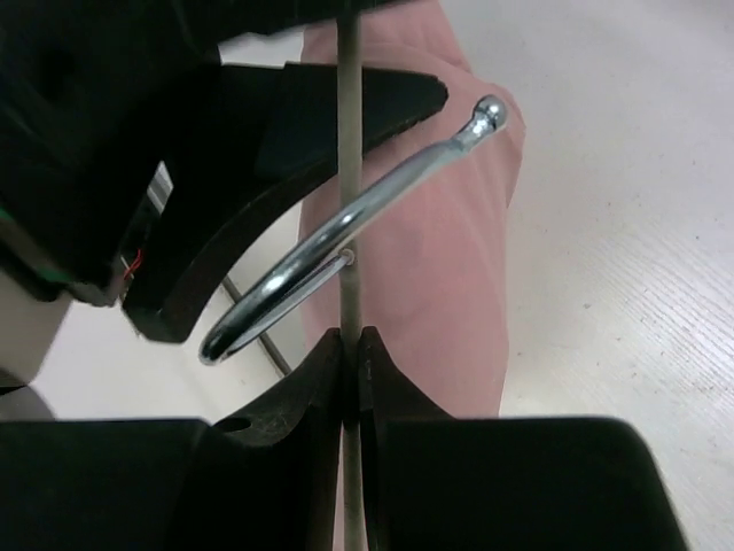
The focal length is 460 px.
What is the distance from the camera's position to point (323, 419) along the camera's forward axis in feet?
0.253

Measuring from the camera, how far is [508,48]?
0.403 m

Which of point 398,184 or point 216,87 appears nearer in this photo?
point 398,184

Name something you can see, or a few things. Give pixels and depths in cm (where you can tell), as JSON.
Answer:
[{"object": "chrome hook", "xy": [356, 218], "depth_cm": 11.4}, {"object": "pink trousers", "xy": [459, 264]}]

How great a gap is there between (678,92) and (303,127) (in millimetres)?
346

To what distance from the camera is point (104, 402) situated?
0.532 meters

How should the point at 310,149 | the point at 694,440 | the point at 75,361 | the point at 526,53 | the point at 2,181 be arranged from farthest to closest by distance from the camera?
the point at 75,361
the point at 526,53
the point at 694,440
the point at 310,149
the point at 2,181

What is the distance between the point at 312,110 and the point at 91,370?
21.47 inches

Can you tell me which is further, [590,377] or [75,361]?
[75,361]

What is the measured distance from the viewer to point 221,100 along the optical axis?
0.472ft

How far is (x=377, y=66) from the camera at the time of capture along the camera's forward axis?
16.8cm

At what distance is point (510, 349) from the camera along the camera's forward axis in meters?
0.368

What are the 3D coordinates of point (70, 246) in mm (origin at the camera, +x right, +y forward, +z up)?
(-65, 98, 7)

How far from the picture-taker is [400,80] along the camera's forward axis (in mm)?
151

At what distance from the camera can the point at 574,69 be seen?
14.88 inches

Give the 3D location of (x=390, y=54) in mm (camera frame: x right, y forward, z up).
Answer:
(8, 172, 86)

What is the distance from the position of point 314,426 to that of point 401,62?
146mm
